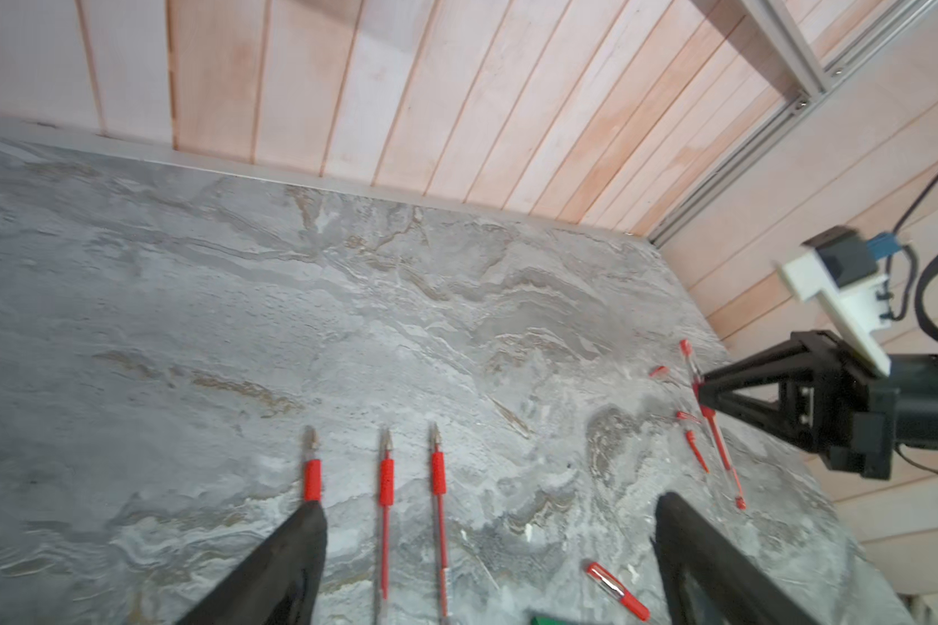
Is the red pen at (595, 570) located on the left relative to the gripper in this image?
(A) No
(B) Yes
(A)
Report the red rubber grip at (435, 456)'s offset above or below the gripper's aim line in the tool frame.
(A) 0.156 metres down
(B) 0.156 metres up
(A)
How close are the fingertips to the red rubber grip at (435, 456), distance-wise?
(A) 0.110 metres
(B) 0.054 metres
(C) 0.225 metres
(C)
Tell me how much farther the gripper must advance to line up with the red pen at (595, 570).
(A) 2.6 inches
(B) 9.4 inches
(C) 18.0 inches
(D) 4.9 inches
(D)
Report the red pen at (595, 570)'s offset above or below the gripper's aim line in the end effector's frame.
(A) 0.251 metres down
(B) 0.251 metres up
(A)
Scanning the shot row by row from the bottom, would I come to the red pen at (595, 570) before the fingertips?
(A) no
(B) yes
(B)
